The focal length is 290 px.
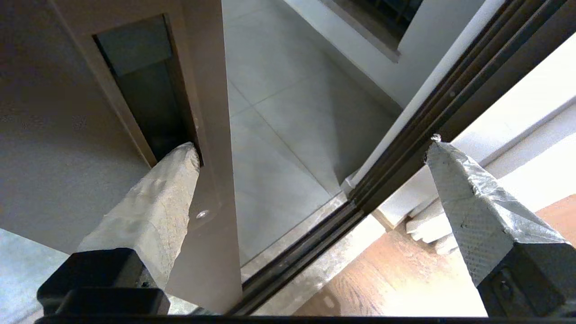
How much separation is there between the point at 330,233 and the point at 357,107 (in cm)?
74.2

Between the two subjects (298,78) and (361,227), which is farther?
(298,78)

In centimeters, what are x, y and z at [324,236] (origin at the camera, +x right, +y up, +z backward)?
(14.5, -28.0, -115.4)

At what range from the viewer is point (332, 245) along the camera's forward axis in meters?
1.134

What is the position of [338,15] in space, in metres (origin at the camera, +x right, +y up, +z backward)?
(0.256, 0.748, -1.453)

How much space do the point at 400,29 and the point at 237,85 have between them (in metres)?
0.848

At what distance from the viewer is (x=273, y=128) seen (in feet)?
4.736

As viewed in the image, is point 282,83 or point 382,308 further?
point 282,83

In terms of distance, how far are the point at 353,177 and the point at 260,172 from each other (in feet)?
1.348

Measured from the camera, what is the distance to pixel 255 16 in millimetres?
1796

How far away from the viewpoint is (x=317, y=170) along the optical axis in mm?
1367

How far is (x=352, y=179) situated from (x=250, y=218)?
17.41 inches

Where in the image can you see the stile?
(212, 134)

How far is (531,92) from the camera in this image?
0.583 metres

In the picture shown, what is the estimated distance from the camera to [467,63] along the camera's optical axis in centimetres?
60.6

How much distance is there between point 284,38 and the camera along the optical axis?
5.721 feet

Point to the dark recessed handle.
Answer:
(144, 94)

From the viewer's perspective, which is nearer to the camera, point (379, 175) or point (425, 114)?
point (425, 114)

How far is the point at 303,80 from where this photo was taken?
1617mm
